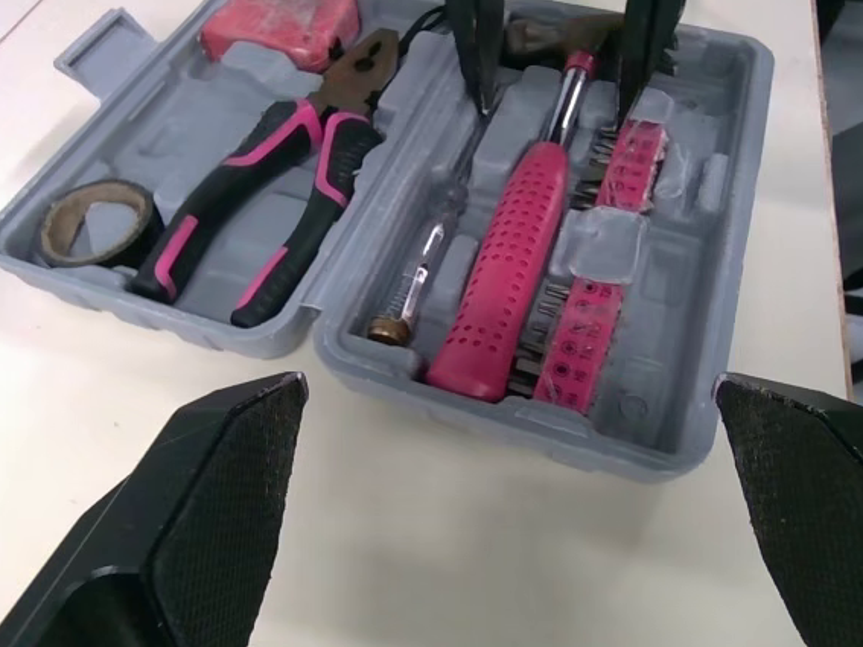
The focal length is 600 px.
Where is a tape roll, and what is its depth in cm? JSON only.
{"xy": [64, 221], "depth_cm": 22.0}
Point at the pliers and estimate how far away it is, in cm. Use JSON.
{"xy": [328, 122], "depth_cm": 23.1}
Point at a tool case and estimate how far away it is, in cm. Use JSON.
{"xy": [175, 110], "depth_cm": 25.3}
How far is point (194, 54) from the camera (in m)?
0.27
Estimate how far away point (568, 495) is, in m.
0.17
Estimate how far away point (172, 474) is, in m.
0.07
